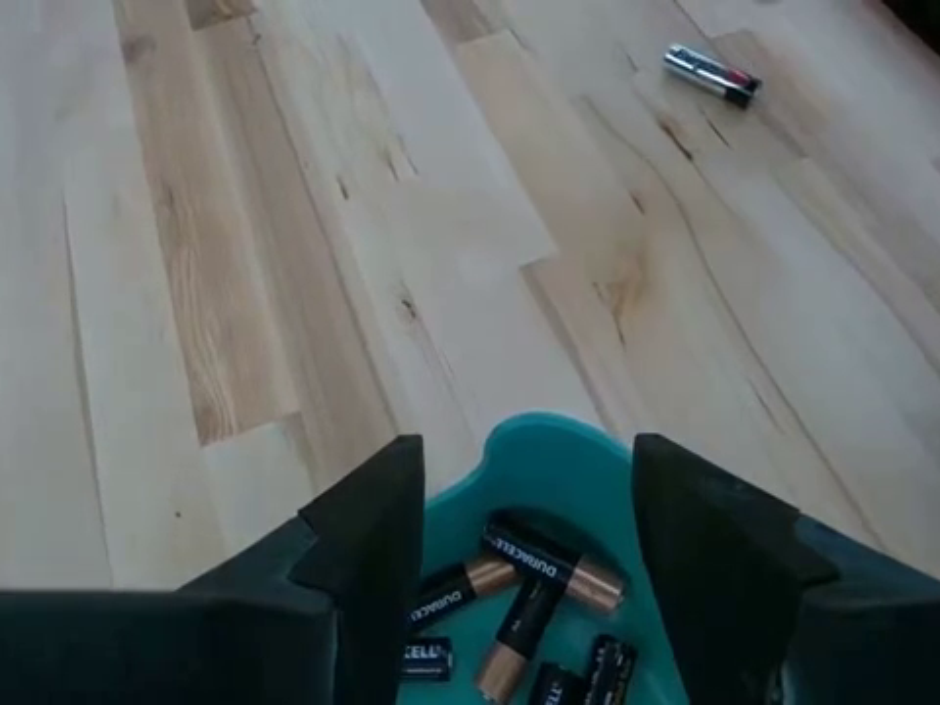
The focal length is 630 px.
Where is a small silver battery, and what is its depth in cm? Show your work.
Location: (696, 67)
Opposite edges: (668, 52), (752, 94)
Apparent span = √((752 - 668)² + (94 - 52)²) = 94 px
Real span ≈ 4.9 cm
Distance from the camera = focal length × real span / apparent span = 630 × 4.9 / 94 = 32.8 cm
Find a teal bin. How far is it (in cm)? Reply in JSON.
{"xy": [557, 467], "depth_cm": 19.0}
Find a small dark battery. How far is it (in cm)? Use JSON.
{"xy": [429, 653], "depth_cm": 21.2}
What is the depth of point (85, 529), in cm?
24.9
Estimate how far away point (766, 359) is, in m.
0.26
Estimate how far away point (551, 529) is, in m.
0.22
